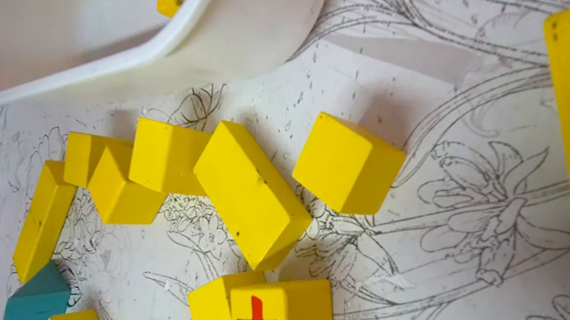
<question>How far back from the lens is the yellow cube at (346, 170)?</question>
<answer>About 14.6 centimeters.</answer>
<question>Find the true width of the yellow cube at (346, 170).</question>
<answer>My estimate is 3.4 centimeters.</answer>
